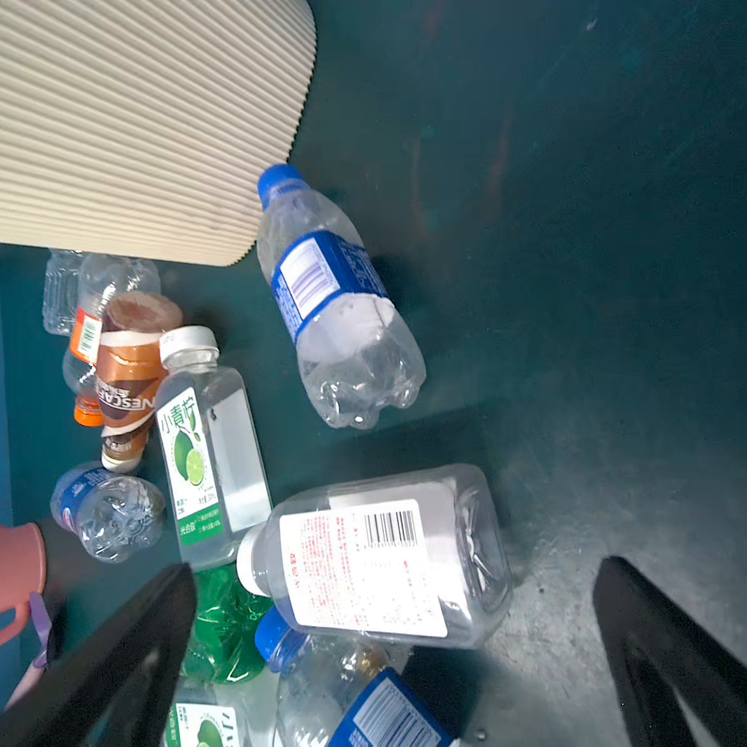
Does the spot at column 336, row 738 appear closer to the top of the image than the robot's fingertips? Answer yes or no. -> no
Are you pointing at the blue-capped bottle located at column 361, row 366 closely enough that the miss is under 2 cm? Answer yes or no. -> yes
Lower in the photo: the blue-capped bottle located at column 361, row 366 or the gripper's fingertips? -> the gripper's fingertips
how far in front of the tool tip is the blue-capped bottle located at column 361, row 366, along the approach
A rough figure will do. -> approx. 10 cm
